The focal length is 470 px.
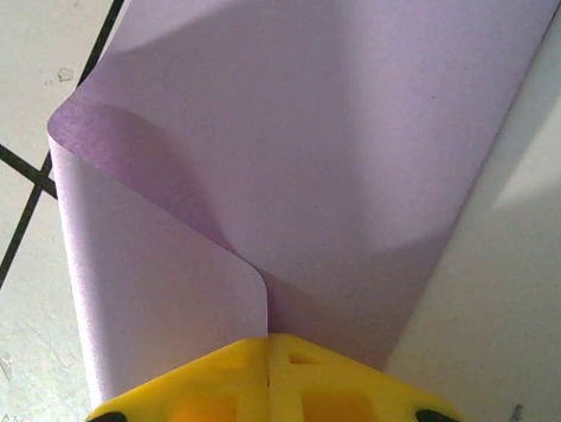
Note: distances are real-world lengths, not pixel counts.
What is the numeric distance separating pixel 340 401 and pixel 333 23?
7.4cm

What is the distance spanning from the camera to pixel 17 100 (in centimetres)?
13.7

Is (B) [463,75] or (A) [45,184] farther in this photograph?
(A) [45,184]

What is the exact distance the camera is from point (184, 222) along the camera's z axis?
0.11 m

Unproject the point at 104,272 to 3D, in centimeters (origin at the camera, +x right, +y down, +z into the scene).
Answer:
(-4.3, 1.5, 11.2)

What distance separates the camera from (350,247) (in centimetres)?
9.3

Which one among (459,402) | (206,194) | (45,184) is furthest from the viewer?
(45,184)

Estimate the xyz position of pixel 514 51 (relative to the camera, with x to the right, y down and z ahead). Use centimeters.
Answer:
(4.2, -2.9, 8.4)

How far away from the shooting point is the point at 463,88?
3.43 inches

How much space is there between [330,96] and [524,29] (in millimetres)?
37

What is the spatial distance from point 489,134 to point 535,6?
0.95 inches

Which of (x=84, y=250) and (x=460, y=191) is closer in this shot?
(x=460, y=191)

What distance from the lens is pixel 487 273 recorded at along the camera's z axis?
8.4 centimetres

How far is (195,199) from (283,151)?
0.079ft

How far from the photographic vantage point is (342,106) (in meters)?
0.10

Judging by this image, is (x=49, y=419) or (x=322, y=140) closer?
(x=322, y=140)

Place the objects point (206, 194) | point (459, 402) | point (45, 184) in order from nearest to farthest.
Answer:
point (459, 402) < point (206, 194) < point (45, 184)

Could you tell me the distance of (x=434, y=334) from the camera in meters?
0.09

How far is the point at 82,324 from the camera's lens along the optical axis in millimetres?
116

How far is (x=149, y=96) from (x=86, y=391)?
0.08 metres

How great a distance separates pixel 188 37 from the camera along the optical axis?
0.11 meters

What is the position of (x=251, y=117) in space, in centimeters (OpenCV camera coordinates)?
(-0.7, -2.1, 10.4)

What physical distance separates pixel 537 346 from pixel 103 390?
92mm
